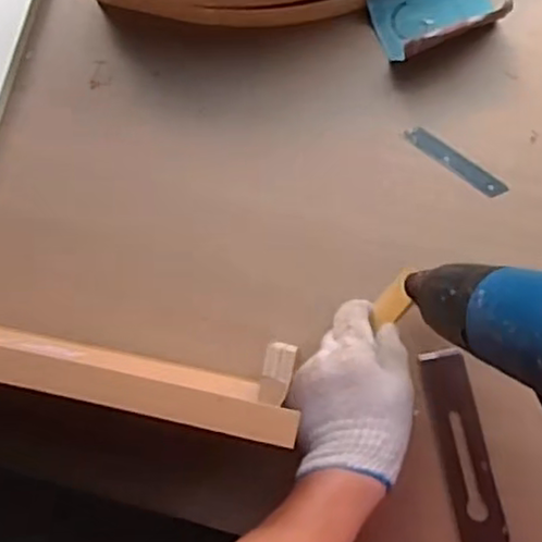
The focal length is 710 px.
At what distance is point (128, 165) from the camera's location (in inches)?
26.45

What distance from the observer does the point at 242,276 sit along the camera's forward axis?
0.67 m

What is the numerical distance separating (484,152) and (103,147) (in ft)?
1.16

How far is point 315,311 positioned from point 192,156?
19.0cm

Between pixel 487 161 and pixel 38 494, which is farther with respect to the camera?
pixel 38 494

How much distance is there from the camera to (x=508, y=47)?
638mm

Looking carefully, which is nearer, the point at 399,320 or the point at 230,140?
the point at 399,320

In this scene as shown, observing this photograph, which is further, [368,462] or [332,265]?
[332,265]

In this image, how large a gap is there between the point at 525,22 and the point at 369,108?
16.8cm

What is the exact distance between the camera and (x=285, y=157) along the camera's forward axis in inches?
26.43

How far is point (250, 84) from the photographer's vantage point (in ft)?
2.20

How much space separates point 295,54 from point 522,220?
25.9 centimetres

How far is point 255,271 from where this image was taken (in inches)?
26.47

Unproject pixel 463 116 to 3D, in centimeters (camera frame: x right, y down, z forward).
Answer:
(17.7, -14.3, 63.6)

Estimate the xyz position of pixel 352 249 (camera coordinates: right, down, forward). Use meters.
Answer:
(0.074, -0.021, 0.648)

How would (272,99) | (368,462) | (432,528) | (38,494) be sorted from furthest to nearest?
(38,494), (272,99), (432,528), (368,462)

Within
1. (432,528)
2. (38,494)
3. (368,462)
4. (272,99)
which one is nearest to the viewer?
(368,462)

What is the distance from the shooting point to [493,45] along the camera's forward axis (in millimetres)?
641

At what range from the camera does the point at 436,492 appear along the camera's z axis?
60.4 cm

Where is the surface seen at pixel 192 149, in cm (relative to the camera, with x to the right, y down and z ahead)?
(-7.7, -11.9, 67.8)

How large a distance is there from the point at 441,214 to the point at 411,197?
30mm

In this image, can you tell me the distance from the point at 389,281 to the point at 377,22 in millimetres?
240

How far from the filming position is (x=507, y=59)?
0.64 m
